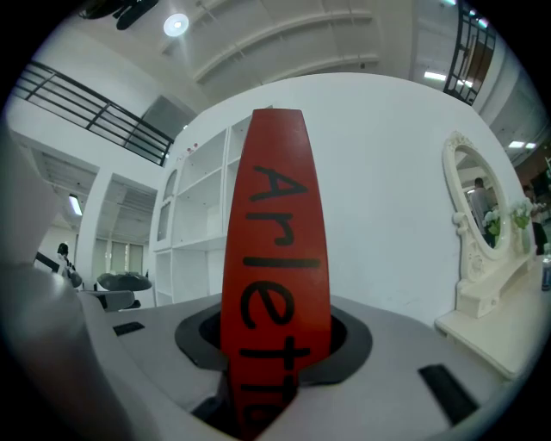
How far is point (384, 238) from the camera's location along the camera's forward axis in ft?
1.461

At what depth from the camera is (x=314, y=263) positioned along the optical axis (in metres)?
0.068

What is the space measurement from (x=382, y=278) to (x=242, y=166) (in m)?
0.616

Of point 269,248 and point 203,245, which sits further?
point 203,245

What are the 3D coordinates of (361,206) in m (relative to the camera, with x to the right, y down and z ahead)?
(0.381, -0.081, 0.511)

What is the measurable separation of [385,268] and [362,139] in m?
0.654

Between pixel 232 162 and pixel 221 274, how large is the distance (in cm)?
62.3

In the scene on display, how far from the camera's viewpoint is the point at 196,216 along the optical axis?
0.787 m

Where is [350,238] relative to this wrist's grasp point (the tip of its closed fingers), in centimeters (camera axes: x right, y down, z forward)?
(32.8, 0.4, 39.7)

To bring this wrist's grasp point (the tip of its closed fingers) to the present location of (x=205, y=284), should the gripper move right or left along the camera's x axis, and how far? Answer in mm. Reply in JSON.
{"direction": "left", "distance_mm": 434}

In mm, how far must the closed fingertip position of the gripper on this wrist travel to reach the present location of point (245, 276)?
49

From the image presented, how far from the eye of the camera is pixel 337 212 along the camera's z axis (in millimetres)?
549

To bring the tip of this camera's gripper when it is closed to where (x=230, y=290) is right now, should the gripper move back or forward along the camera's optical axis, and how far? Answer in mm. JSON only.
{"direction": "back", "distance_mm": 44}

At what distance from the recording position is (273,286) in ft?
0.208

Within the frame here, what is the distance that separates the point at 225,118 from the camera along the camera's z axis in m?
1.223

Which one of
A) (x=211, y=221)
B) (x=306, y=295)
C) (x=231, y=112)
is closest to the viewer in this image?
(x=306, y=295)

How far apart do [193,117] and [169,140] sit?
1.421m

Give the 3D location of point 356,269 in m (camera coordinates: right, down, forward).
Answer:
(0.334, 0.181, 0.464)

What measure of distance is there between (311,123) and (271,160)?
0.897 m

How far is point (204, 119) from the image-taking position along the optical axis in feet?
5.180

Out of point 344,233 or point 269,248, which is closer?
point 269,248

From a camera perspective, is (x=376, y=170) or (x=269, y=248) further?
(x=376, y=170)

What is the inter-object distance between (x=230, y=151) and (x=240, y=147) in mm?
127

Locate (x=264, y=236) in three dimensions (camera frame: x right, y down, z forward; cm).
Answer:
(-0.6, 0.7, 7.2)

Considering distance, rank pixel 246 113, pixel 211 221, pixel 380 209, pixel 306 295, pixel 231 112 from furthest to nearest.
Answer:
1. pixel 231 112
2. pixel 246 113
3. pixel 211 221
4. pixel 380 209
5. pixel 306 295

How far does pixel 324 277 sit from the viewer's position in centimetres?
6.5

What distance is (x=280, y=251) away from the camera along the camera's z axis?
7.0cm
